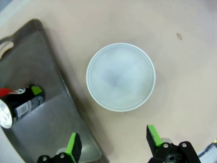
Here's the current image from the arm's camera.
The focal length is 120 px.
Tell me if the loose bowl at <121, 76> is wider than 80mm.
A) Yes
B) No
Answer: A) Yes
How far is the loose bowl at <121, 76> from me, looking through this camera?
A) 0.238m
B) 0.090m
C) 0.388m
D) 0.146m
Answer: A) 0.238m
